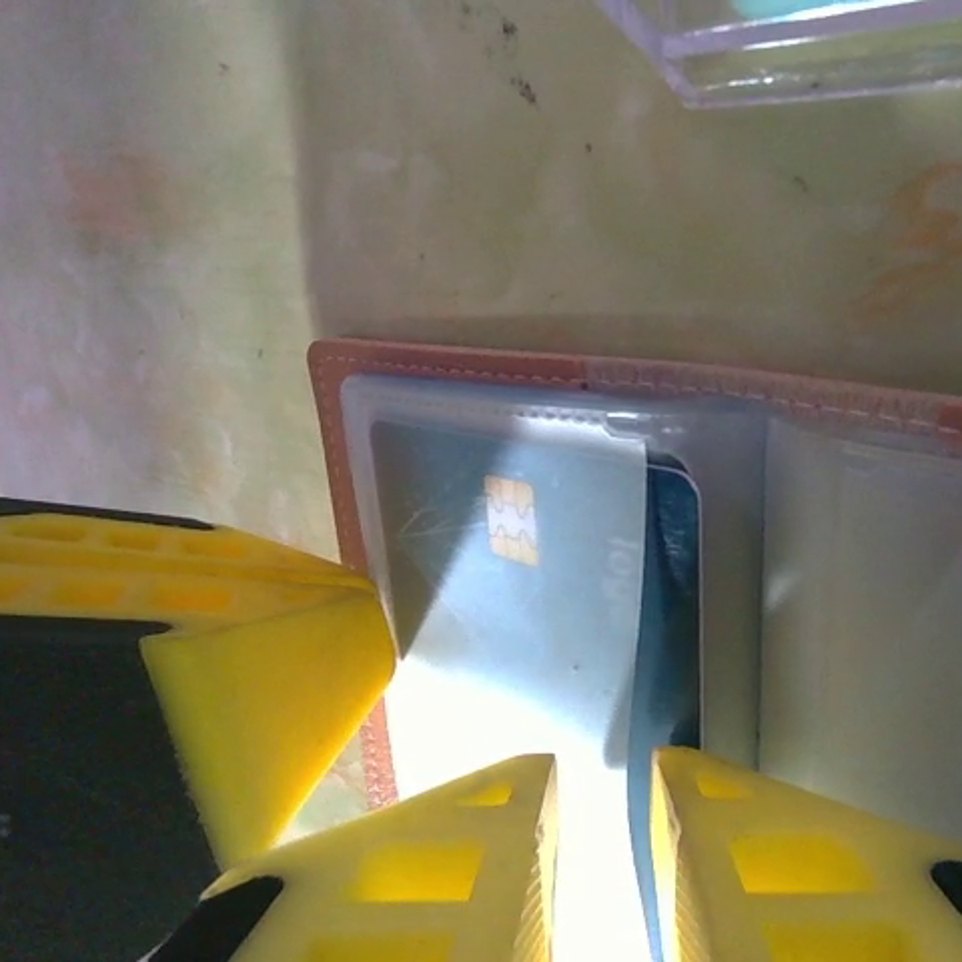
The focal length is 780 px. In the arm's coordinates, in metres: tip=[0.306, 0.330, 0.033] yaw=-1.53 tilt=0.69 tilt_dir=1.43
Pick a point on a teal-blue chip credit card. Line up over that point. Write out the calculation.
Teal-blue chip credit card: pixel (518, 602)
Where the gripper would land: (644, 753)
Error right in the image ≈ -0.022 m
Error up in the image ≈ 0.014 m
Image right, in the arm's axes = (cos(yaw), sin(yaw)) = (cos(-1.53), sin(-1.53)) = (0.041, -0.999)
Image up, in the arm's axes = (-sin(yaw), cos(yaw)) = (0.999, 0.041)
Move = error right × image right + error up × image up = -0.022 × (0.041, -0.999) + 0.014 × (0.999, 0.041) = (0.013, 0.023) m
New position = tip + move = (0.306, 0.330) + (0.013, 0.023) = (0.319, 0.353) m
Distance to move = √(0.013² + 0.023²) = 0.026 m
Lined up before the move (within 0.02 m)? 0.026 ≥ 0.02, so no
